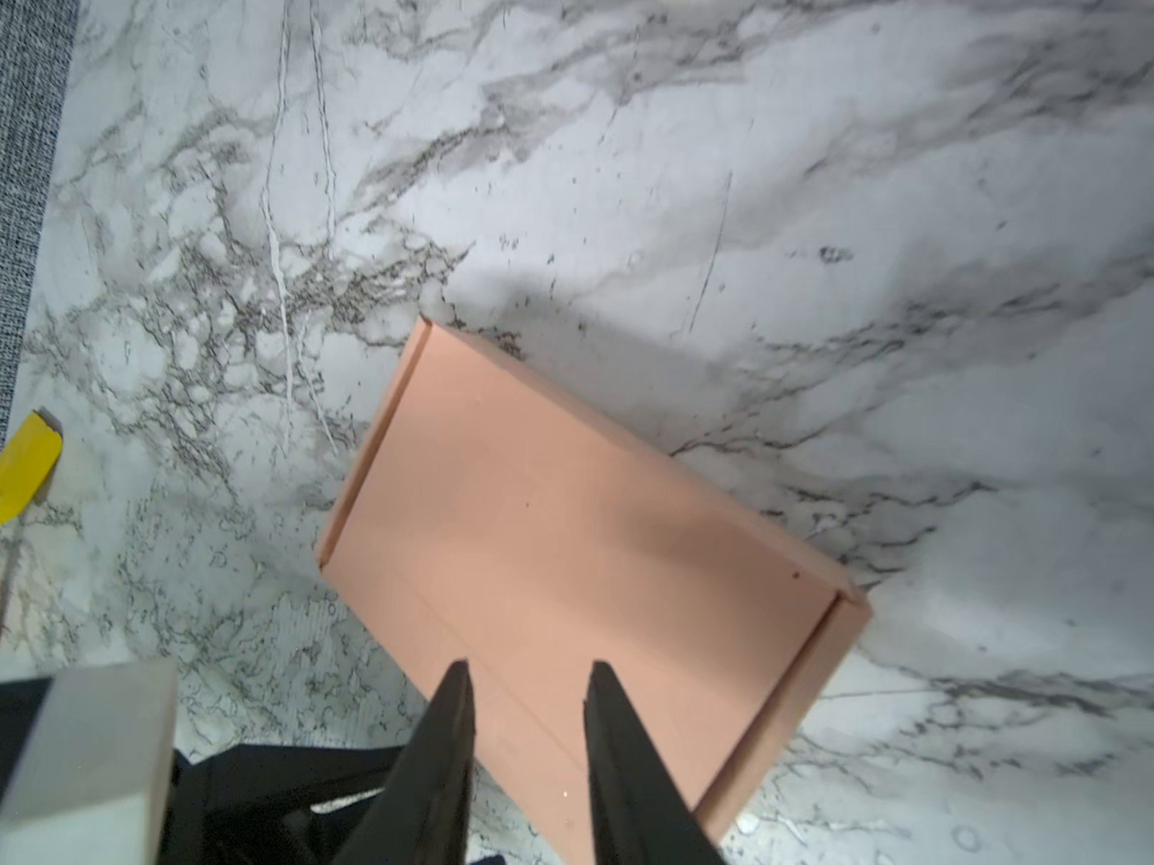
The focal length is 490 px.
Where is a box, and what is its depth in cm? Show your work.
Position in the image: (526, 545)
Opposite edges: (345, 483), (774, 759)
Apparent size = √((774 - 345)² + (759 - 483)²) = 510 px
Actual size ≈ 15.8 cm
Distance = focal length · actual size / apparent size = 490 · 15.8 / 510 = 15.2 cm
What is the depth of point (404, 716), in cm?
21.9
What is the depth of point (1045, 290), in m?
0.131
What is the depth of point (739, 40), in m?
0.173
